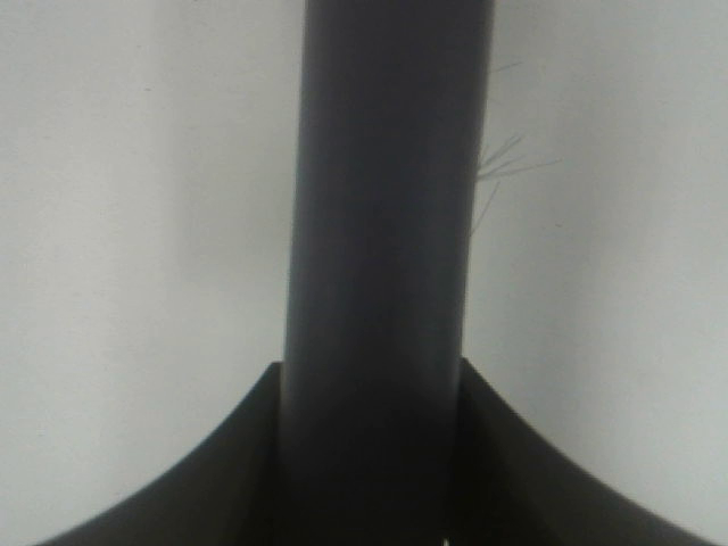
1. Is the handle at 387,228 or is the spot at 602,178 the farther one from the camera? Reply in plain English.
The spot at 602,178, it's more distant.
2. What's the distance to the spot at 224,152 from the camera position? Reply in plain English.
Estimated at 18.2 cm.
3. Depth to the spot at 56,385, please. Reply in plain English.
Around 18.9 cm.
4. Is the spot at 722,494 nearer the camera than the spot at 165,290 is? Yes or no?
No.
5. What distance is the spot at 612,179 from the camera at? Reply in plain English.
21.2 cm from the camera.
